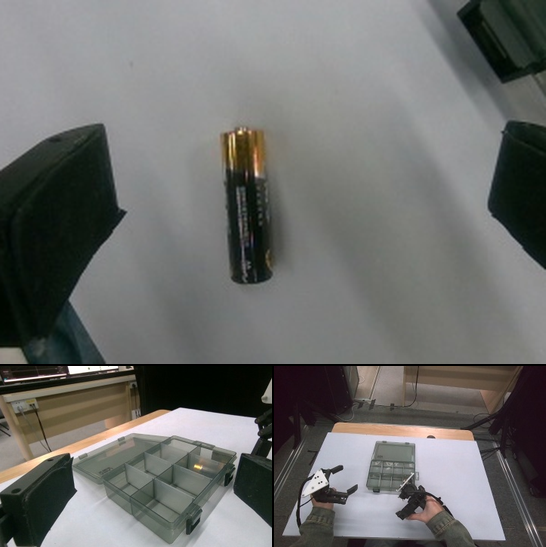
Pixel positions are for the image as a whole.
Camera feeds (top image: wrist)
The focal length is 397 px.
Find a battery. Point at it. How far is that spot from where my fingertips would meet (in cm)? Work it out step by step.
Where the fingertips would meet: pixel (303, 168), depth ~ 11.2 cm
Battery: pixel (250, 204), depth ~ 12.5 cm
Ahead = object depth - fingertip depth = 12.5 - 11.2 = 1.3 cm
Right of the fingertips ~ -1.6 cm
Down from the fingertips ~ 1.2 cm
Total distance = sqrt(ahead**2 + right**2 + down**2) = sqrt(1.3**2 + (-1.6)**2 + 1.2**2) = 2.4 cm
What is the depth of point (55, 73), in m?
0.146
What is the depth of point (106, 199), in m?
0.087
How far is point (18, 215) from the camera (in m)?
0.059
